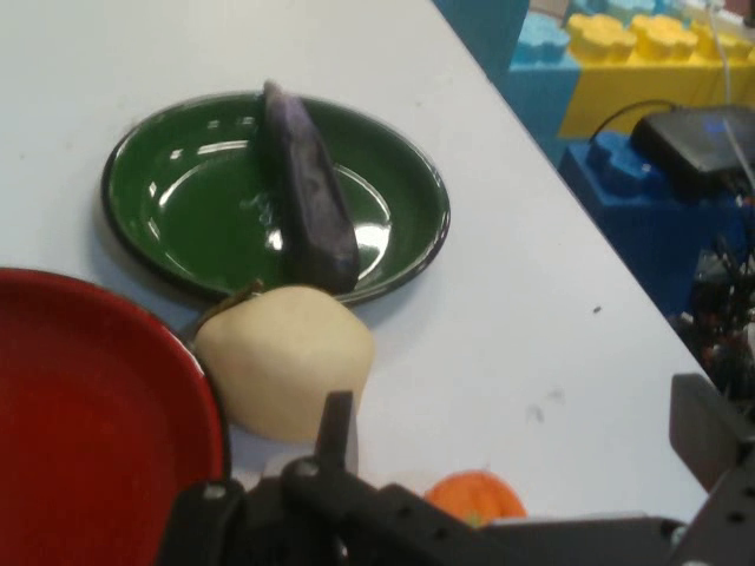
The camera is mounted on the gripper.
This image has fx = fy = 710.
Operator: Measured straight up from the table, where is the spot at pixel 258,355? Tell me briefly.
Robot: Measured up from the table, the spot at pixel 258,355 is at 5.8 cm.
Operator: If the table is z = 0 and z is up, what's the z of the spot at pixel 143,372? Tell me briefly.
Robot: The spot at pixel 143,372 is 2.3 cm above the table.
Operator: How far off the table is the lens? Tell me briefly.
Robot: The lens's height over the table is 31.7 cm.
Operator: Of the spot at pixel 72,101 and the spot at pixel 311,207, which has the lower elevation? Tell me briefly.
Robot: The one that's lower is the spot at pixel 72,101.
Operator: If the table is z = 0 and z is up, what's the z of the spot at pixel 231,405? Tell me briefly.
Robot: The spot at pixel 231,405 is 2.5 cm above the table.
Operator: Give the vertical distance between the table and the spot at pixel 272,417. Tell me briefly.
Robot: Measured up from the table, the spot at pixel 272,417 is at 3.1 cm.
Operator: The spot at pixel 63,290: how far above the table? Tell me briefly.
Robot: The spot at pixel 63,290 is 3.9 cm above the table.
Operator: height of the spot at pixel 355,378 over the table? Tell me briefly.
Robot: The spot at pixel 355,378 is 4.8 cm above the table.
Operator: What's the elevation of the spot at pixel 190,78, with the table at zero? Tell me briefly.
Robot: The spot at pixel 190,78 is 0.0 cm above the table.
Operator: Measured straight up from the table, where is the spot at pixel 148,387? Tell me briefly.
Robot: Measured up from the table, the spot at pixel 148,387 is at 2.2 cm.
